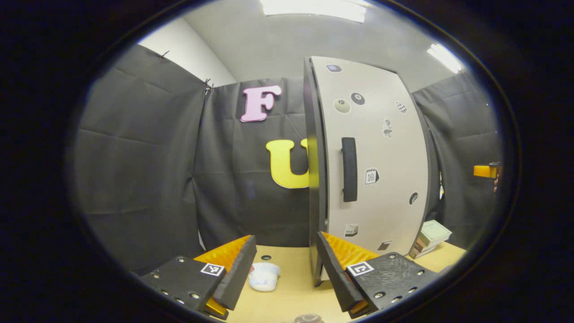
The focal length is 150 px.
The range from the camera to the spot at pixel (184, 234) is 62 centimeters.
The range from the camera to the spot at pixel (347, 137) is 31 centimeters.
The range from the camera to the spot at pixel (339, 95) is 33 centimeters.
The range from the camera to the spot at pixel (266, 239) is 79 centimeters.
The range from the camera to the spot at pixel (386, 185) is 29 centimeters.
